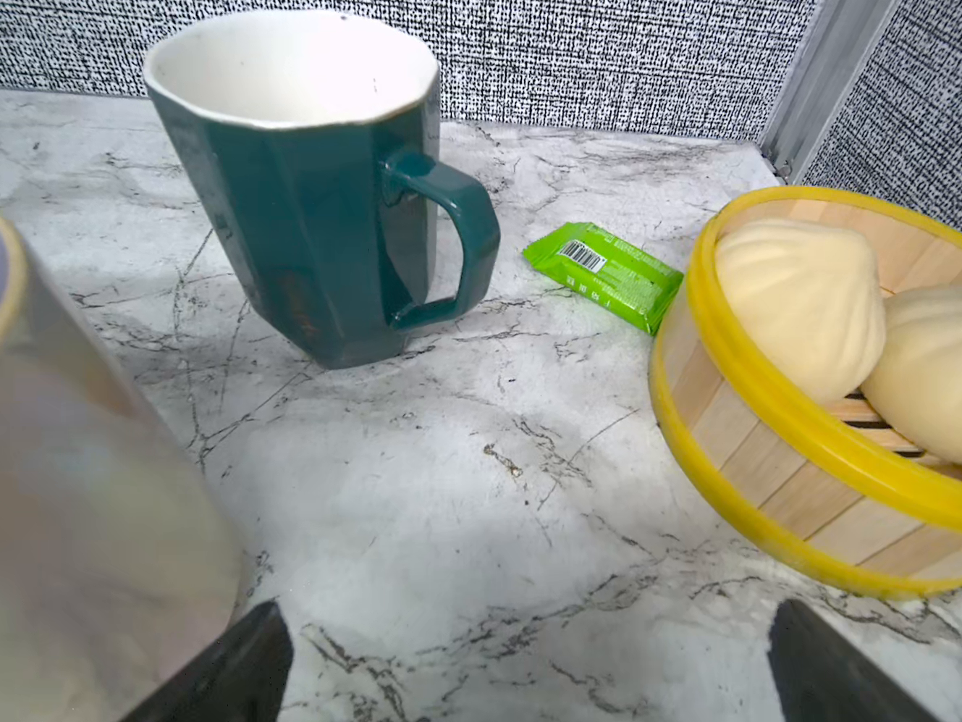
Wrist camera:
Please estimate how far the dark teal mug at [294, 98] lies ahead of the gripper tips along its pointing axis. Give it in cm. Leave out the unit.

14.0

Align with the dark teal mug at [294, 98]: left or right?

left

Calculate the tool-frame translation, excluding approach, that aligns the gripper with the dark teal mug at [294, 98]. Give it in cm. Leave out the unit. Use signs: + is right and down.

(-9.0, -8.8)

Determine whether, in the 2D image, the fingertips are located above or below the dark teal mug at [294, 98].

below

